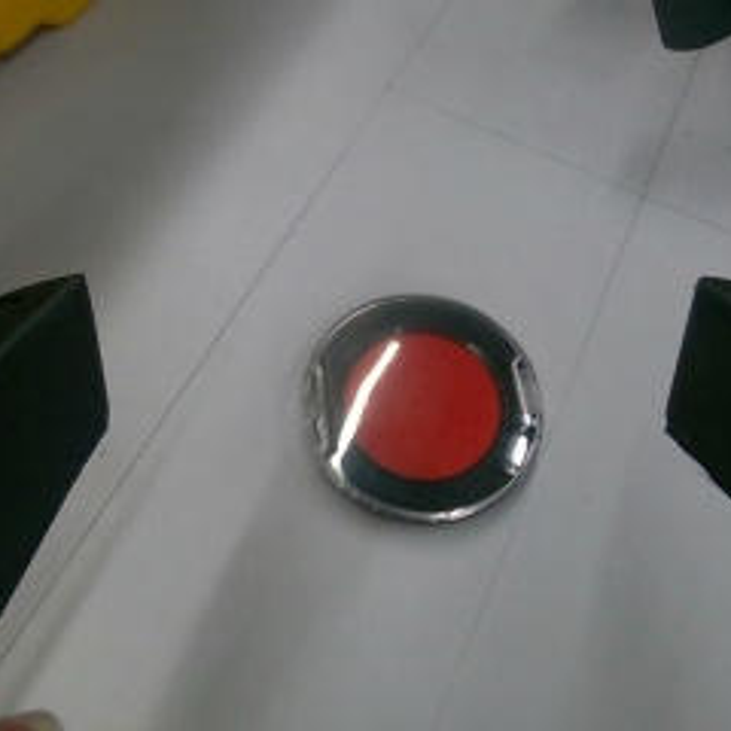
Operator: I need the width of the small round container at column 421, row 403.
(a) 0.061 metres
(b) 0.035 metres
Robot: (a) 0.061 metres
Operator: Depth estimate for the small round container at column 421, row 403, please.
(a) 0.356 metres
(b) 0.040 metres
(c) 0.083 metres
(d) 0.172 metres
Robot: (d) 0.172 metres
